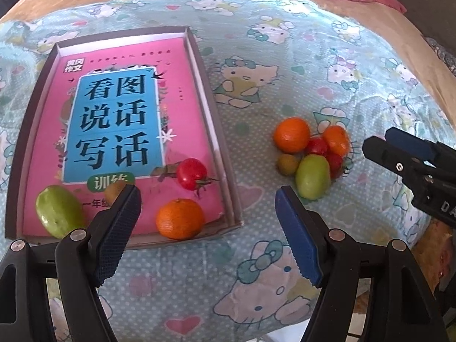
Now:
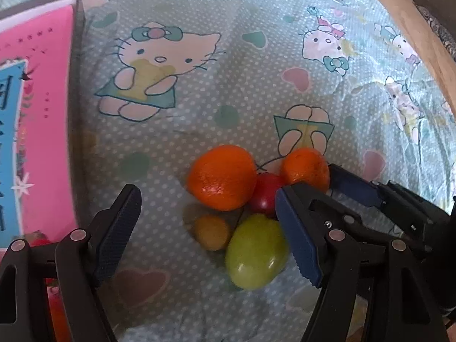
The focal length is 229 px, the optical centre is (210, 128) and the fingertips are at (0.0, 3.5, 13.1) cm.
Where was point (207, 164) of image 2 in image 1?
[284, 126]
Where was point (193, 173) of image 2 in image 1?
[274, 134]
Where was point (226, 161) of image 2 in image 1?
[294, 123]
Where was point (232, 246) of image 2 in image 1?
[298, 173]
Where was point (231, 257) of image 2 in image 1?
[298, 179]
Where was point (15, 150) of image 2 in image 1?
[159, 116]
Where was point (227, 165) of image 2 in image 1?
[295, 125]
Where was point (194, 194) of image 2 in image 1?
[276, 145]
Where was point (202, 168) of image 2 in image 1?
[282, 127]
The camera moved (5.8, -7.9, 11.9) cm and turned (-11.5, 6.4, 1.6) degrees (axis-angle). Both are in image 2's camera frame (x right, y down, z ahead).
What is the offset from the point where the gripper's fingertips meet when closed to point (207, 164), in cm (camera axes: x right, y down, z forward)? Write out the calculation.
In image 1: (284, 126)
Lens distortion: small
Corrected for the turn = (284, 126) rotated by (11.5, -6.4, -1.6) degrees = (257, 78)
Parallax in y = 78 - 164 = -86 px
Pixels from centre = 78 - 128 = -50 px
Depth = (focal length · move down - pixels from centre · move ahead) / parallax = (229 · (-7.9) - (-50) · 11.9) / (-86) = (-1809.1 - (-595)) / (-86) = -1214.1 / (-86) = 14.1 cm
Right of the camera = (x - centre x) · depth / focal length = (207 - 210) · 14.1 / 229 = -0.2 cm
Down from the camera = (y - centre y) · depth / focal length = (164 - 128) · 14.1 / 229 = 2.2 cm
From the fingertips = (right, down, depth) - fingertips = (-0.2, 2.2, 14.1) - (0.0, 3.5, 13.1) = (-0.2, -1.3, 1.0) cm
Would closing now pinch that exact spot? maybe
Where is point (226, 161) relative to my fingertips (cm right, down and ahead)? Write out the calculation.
In image 1: (294, 123)
Lens distortion: small
Corrected for the turn = (294, 123) rotated by (11.5, -6.4, -1.6) degrees = (267, 75)
Parallax in y = 75 - 161 = -86 px
Pixels from centre = 75 - 128 = -53 px
Depth = (focal length · move down - pixels from centre · move ahead) / parallax = (229 · (-7.9) - (-53) · 11.9) / (-86) = (-1809.1 - (-630.7)) / (-86) = -1178.4 / (-86) = 13.7 cm
Right of the camera = (x - centre x) · depth / focal length = (226 - 210) · 13.7 / 229 = 1.0 cm
Down from the camera = (y - centre y) · depth / focal length = (161 - 128) · 13.7 / 229 = 2.0 cm
From the fingertips = (right, down, depth) - fingertips = (1.0, 2.0, 13.7) - (0.0, 3.5, 13.1) = (1.0, -1.5, 0.6) cm
Would closing now pinch that exact spot? maybe
